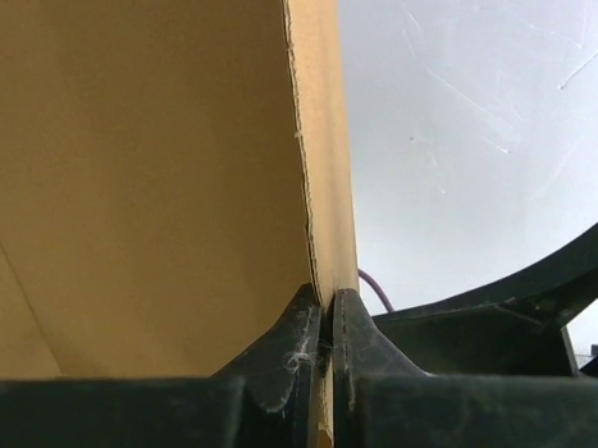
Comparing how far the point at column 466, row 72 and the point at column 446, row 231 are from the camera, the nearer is the point at column 466, row 72.
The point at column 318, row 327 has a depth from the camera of 12 cm.
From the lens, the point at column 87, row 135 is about 19 cm away.
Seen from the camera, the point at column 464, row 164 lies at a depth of 65 cm.
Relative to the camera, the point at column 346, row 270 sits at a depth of 15 cm.
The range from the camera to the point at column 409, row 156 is 67 cm.
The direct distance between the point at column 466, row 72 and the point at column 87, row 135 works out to 51 cm.
